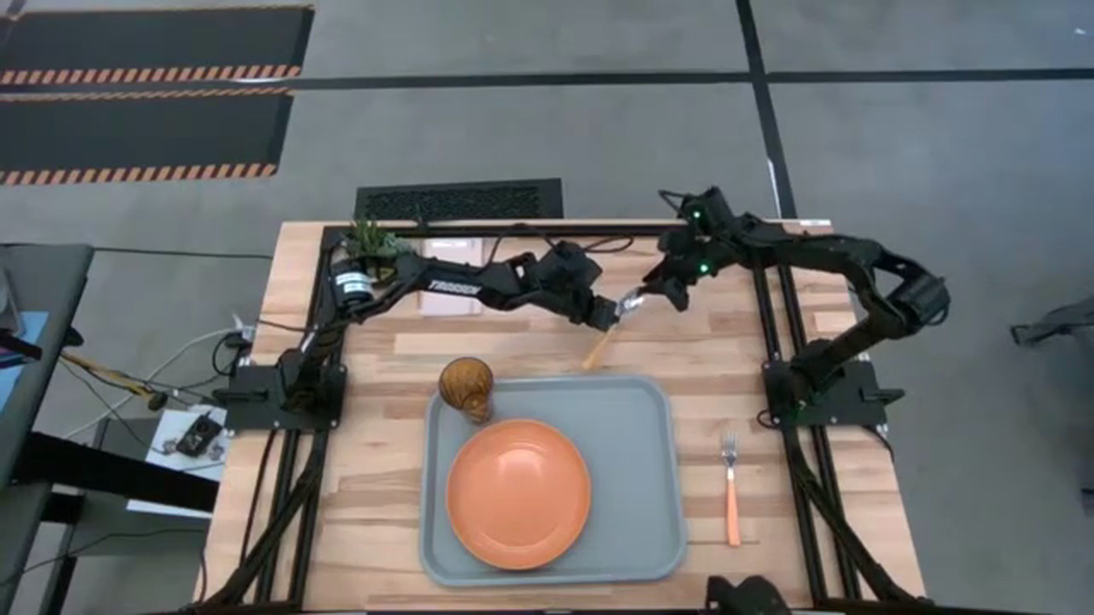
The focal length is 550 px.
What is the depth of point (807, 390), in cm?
92.1
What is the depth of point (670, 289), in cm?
93.1
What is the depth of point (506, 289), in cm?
87.0
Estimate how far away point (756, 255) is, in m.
0.85
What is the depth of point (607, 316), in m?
0.92
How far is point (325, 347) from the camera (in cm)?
84.3
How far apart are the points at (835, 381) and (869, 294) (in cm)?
30.6
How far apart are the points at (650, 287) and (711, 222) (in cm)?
17.1
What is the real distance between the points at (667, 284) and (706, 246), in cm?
9.9
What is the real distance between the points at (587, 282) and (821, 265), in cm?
37.5
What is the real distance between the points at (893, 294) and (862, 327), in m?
0.09
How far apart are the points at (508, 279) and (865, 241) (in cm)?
51.3
